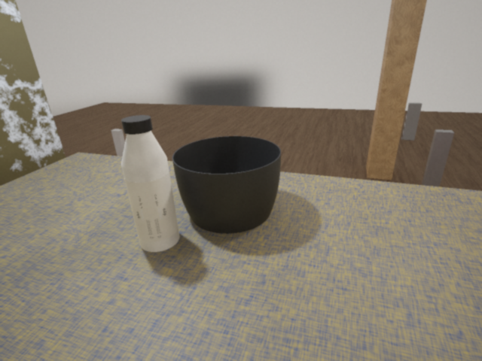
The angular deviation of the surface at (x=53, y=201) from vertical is 90°.
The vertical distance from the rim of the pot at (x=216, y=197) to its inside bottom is 8.9 cm.
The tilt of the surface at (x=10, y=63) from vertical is 0°.
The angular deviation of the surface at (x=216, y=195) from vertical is 3°.
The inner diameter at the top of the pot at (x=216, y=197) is 14.3 cm.
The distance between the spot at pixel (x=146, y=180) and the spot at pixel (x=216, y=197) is 8.1 cm.
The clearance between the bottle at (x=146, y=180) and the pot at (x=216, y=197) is 1.4 cm.
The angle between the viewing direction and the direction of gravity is 64°.
